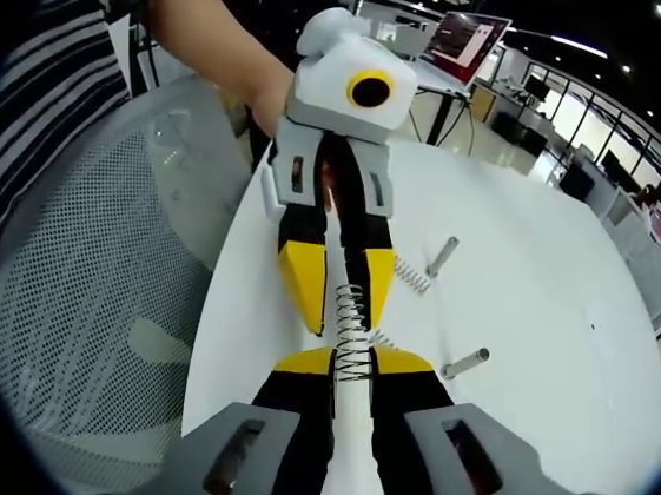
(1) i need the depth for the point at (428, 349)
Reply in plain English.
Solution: The depth is 21.4 centimetres.
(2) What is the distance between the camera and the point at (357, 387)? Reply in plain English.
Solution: Close to 18.5 centimetres.
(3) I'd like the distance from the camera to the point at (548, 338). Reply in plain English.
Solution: Close to 22.7 centimetres.
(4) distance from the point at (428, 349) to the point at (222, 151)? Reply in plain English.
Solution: That's roughly 33.8 centimetres.
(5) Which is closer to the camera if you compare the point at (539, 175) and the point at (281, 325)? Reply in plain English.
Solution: The point at (281, 325).
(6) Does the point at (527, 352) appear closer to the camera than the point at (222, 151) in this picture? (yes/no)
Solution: yes
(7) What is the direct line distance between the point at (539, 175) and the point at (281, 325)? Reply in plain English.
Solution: I get 448.9 centimetres.
